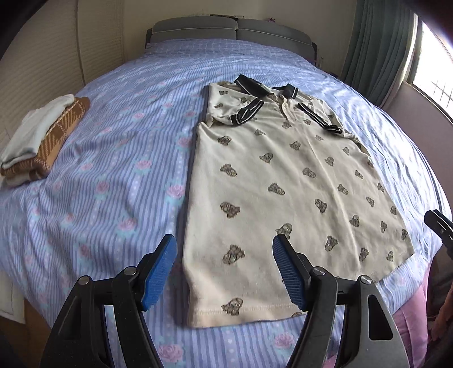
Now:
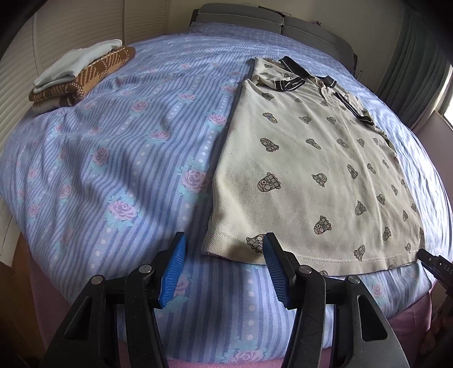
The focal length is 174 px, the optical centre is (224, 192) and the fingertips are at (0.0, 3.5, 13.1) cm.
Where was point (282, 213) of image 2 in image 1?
[250, 277]
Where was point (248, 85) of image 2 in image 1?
[202, 132]
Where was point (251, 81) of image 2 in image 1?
[205, 124]
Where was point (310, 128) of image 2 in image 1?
[272, 167]
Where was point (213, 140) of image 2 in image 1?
[175, 220]
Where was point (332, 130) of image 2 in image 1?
[297, 160]
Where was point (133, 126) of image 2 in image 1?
[102, 213]
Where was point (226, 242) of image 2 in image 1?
[205, 316]
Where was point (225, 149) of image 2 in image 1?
[187, 231]
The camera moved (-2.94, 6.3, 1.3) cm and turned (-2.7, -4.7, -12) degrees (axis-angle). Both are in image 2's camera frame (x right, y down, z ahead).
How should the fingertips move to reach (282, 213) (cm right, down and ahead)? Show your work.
Match in image 1: (250, 277)
Lens distortion: too large to triangulate
Estimated depth ≈ 13.8 cm
Right of the camera ≈ 4.8 cm
Down from the camera ≈ 1.8 cm
From the fingertips = (right, down, depth) - fingertips = (4.8, 1.8, 13.8) - (0.0, 3.5, 13.1) = (4.8, -1.7, 0.7) cm
Would closing now pinch that exact spot? maybe
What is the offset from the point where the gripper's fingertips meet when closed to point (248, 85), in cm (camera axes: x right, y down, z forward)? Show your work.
Match in image 1: (202, 132)
Lens distortion: too large to triangulate
Estimated depth ≈ 23.3 cm
Right of the camera ≈ 3.8 cm
Down from the camera ≈ -16.7 cm
From the fingertips = (right, down, depth) - fingertips = (3.8, -16.7, 23.3) - (0.0, 3.5, 13.1) = (3.8, -20.2, 10.2) cm
Would closing now pinch that exact spot? no
